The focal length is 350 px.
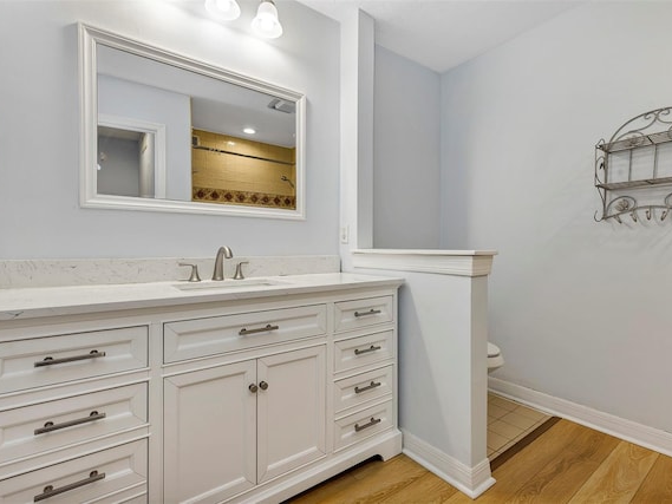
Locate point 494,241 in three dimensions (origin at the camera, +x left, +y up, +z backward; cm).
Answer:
(-114, 8, -246)

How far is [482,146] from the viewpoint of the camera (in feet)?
8.35

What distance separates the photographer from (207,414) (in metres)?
1.21

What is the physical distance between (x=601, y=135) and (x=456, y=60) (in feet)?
4.02

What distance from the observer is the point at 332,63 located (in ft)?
7.24

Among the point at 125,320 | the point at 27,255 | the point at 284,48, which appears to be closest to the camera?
the point at 125,320

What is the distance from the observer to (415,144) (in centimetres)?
266

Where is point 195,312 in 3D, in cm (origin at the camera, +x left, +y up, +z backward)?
(47, -20, -118)

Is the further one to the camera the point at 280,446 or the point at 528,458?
the point at 528,458

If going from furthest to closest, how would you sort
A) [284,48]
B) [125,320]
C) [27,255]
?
[284,48] > [27,255] > [125,320]

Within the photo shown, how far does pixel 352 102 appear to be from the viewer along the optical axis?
2156mm

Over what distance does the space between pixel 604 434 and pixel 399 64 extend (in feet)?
8.81

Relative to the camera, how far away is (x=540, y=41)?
2.21m

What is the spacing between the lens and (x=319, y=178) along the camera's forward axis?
85.0 inches

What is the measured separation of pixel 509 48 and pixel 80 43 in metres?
2.49

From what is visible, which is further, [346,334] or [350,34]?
[350,34]

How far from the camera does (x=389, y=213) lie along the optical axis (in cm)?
252

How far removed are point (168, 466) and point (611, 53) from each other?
2.84 m

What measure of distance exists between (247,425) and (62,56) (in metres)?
1.64

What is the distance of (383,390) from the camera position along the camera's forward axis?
5.56ft

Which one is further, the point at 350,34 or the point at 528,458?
the point at 350,34

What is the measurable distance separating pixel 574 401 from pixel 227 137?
249cm

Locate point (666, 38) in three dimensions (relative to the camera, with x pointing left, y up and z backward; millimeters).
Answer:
(-1651, 1066, -1690)
